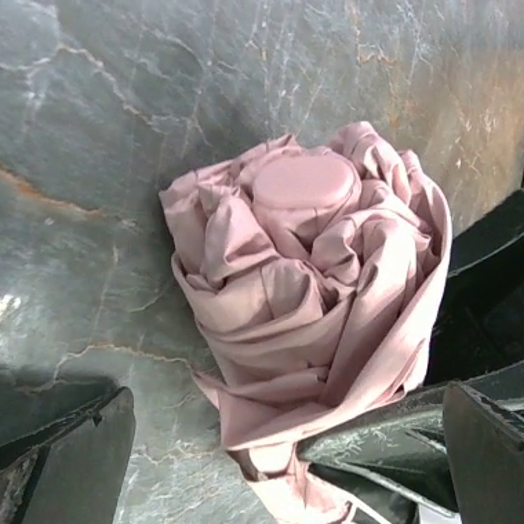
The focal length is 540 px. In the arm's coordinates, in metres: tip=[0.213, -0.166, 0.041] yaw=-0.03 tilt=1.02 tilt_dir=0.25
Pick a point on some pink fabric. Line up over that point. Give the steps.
Pink fabric: at (313, 290)
Going straight down, the gripper lands at: (255, 390)
Error right in the picture ≈ 0.004 m
Error up in the picture ≈ 0.037 m
Picture right, in the arm's axes = (cos(yaw), sin(yaw)) = (cos(-0.03), sin(-0.03)) = (1.000, -0.030)
Picture up, in the arm's axes = (-sin(yaw), cos(yaw)) = (0.030, 1.000)
Move = error right × picture right + error up × picture up = 0.004 × (1.000, -0.030) + 0.037 × (0.030, 1.000) = (0.005, 0.037) m
Target = tip + move = (0.213, -0.166) + (0.005, 0.037) = (0.218, -0.129) m
Distance to move = √(0.005² + 0.037²) = 0.037 m
Lined up already (within 0.02 m)? 0.037 ≥ 0.02, so no
